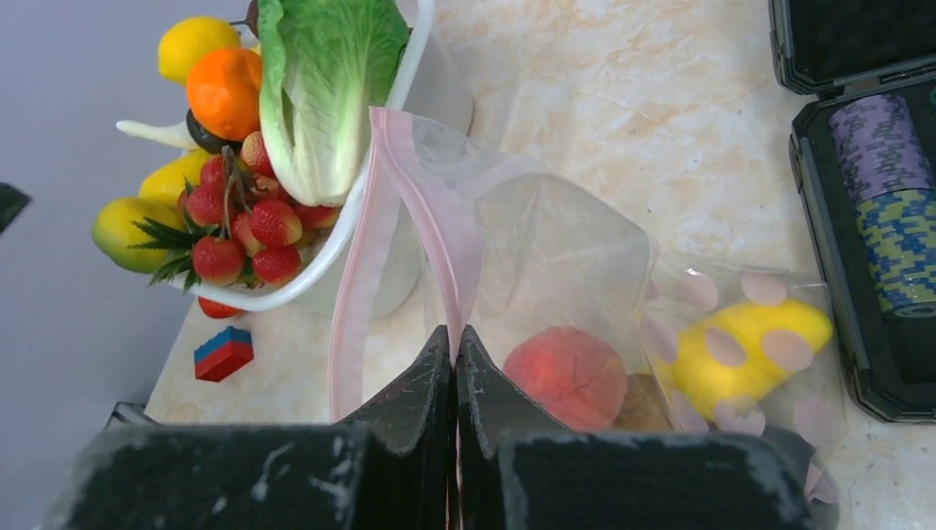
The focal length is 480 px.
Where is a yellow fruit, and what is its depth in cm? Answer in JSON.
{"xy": [115, 232], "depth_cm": 40.4}
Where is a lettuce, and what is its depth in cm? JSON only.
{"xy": [332, 41], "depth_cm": 35.2}
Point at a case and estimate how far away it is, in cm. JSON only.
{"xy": [852, 44], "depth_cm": 31.9}
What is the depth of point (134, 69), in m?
0.620
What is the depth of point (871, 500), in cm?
28.1
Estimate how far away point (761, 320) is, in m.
0.297
